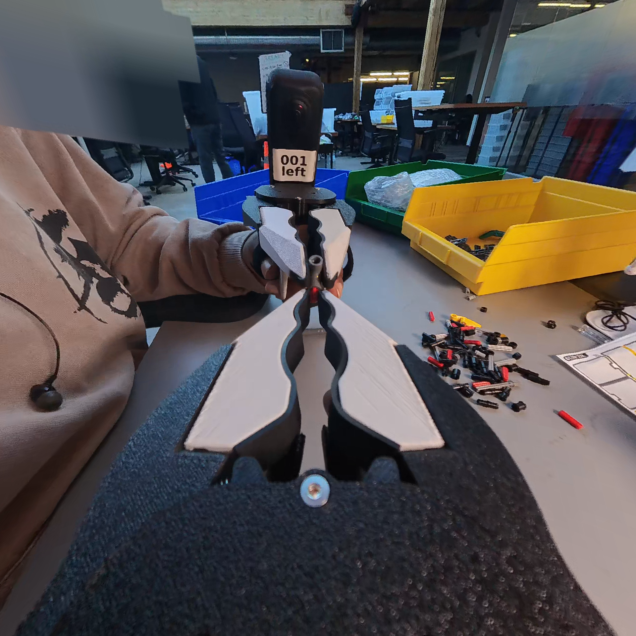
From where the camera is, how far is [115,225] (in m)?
0.323

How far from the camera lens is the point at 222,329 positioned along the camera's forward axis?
329 millimetres

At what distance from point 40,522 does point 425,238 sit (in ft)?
1.673

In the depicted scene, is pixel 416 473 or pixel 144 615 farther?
pixel 416 473

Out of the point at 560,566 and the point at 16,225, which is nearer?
the point at 560,566

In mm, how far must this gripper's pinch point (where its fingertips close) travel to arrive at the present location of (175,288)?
275

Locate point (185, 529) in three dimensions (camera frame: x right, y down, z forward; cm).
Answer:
(-2.3, 3.7, 4.6)

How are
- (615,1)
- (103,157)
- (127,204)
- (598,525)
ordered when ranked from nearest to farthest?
(598,525), (127,204), (103,157), (615,1)

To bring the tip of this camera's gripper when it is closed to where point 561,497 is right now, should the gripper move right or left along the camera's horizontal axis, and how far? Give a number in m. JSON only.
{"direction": "right", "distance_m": 0.161}

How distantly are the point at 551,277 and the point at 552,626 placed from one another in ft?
1.533

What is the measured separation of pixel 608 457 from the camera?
196 mm

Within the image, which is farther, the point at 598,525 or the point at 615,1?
the point at 615,1

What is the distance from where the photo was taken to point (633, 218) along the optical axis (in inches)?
13.28

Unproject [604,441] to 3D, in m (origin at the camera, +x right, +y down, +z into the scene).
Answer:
(0.221, 0.095, 0.206)

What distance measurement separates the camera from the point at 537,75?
399.0 centimetres

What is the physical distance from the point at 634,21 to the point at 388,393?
558.5cm

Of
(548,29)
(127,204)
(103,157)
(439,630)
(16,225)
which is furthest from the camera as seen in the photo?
(548,29)

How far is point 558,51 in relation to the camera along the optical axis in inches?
145.27

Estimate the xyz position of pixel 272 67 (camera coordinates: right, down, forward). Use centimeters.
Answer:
(-31.1, -171.4, 182.5)

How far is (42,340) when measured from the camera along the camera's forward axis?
18.7cm

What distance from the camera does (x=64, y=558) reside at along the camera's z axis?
0.520 feet

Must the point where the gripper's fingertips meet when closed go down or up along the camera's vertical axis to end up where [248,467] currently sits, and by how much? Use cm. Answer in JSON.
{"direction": "down", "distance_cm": 4.7}

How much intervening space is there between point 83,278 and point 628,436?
473 millimetres

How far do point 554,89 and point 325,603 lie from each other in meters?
6.041

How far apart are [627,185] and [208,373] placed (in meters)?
5.513

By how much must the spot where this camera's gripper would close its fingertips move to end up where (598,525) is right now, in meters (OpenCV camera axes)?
(0.172, 0.142, 0.012)

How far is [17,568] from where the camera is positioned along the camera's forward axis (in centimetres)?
15.9
